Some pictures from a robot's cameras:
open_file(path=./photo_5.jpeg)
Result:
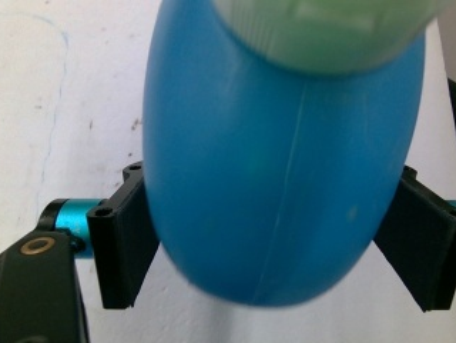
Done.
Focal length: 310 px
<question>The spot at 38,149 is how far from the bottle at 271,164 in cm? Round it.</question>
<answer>20 cm.</answer>
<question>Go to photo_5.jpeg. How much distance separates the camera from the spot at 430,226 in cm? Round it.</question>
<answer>8 cm.</answer>
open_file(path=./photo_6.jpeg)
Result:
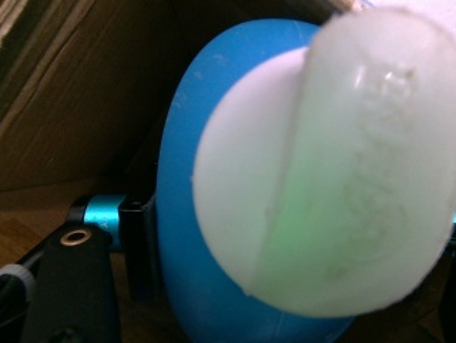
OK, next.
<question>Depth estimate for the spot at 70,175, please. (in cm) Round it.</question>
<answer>16 cm.</answer>
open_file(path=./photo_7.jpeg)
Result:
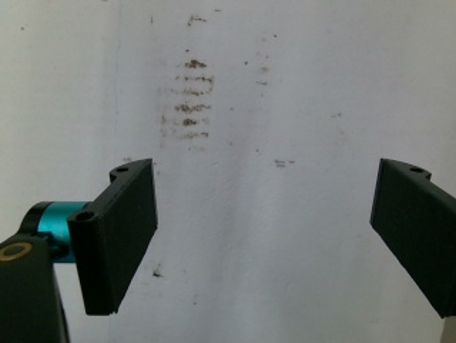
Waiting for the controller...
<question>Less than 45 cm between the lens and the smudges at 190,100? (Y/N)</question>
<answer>Y.</answer>
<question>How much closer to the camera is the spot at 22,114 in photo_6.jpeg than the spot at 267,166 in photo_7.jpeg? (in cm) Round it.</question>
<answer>16 cm.</answer>
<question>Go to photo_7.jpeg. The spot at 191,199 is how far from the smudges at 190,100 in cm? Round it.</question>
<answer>8 cm.</answer>
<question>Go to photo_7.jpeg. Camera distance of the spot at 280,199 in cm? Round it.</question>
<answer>26 cm.</answer>
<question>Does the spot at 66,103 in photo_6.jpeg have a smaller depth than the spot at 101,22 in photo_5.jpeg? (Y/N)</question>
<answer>Y.</answer>
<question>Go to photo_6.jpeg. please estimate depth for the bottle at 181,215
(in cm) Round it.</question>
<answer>7 cm.</answer>
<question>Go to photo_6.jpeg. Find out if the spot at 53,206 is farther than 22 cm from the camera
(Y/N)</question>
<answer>N.</answer>
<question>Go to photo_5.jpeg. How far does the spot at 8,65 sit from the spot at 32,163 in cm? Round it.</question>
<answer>8 cm.</answer>
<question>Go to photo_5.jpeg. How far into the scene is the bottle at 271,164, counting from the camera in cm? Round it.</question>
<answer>7 cm.</answer>
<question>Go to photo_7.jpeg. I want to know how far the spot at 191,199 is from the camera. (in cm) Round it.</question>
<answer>26 cm.</answer>
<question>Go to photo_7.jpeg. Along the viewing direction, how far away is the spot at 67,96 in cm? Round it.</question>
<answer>26 cm.</answer>
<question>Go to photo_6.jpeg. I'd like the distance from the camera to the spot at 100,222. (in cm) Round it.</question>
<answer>8 cm.</answer>
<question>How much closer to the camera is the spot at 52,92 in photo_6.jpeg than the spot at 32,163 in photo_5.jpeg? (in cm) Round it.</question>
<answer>11 cm.</answer>
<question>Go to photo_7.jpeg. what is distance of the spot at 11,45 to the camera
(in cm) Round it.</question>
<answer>25 cm.</answer>
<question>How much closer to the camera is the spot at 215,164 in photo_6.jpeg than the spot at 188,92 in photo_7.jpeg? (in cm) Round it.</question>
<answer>18 cm.</answer>
